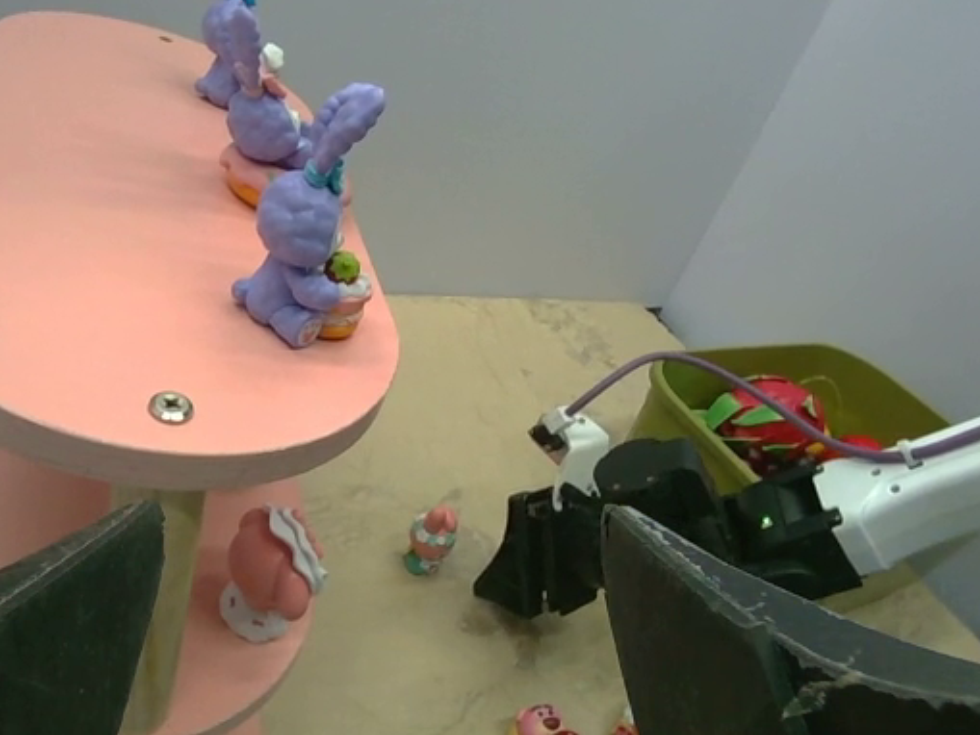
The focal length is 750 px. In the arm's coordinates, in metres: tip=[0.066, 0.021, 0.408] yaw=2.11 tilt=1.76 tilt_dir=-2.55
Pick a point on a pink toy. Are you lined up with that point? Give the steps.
Pink toy: pixel (278, 572)
Spot straight below the gripper: (328, 661)
Gap right in the picture ≈ -0.010 m
Gap up in the picture ≈ 0.114 m
Picture right, in the arm's axes = (cos(yaw), sin(yaw)) = (cos(2.11), sin(2.11)) = (-0.513, 0.858)
Picture up, in the arm's axes = (-sin(yaw), cos(yaw)) = (-0.858, -0.513)
Move = gap right * picture right + gap up * picture up = -0.010 * (-0.513, 0.858) + 0.114 * (-0.858, -0.513) = (-0.093, -0.067) m
Target = tip + move = (0.066, 0.021) + (-0.093, -0.067) = (-0.027, -0.046) m
Length of the move = sqrt((-0.093)^2 + (-0.067)^2) = 0.115 m
Lined up (within 0.02 m)? 0.115 >= 0.02, so no
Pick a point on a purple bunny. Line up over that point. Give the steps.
Purple bunny: pixel (289, 293)
Spot straight below the gripper: (328, 661)
Gap right in the picture ≈ -0.030 m
Gap up in the picture ≈ 0.130 m
Picture right, in the arm's axes = (cos(yaw), sin(yaw)) = (cos(2.11), sin(2.11)) = (-0.513, 0.858)
Picture up, in the arm's axes = (-sin(yaw), cos(yaw)) = (-0.858, -0.513)
Move = gap right * picture right + gap up * picture up = -0.030 * (-0.513, 0.858) + 0.130 * (-0.858, -0.513) = (-0.096, -0.092) m
Target = tip + move = (0.066, 0.021) + (-0.096, -0.092) = (-0.030, -0.071) m
Length of the move = sqrt((-0.096)^2 + (-0.092)^2) = 0.133 m
Lined up before the move (within 0.02 m)? 0.133 >= 0.02, so no
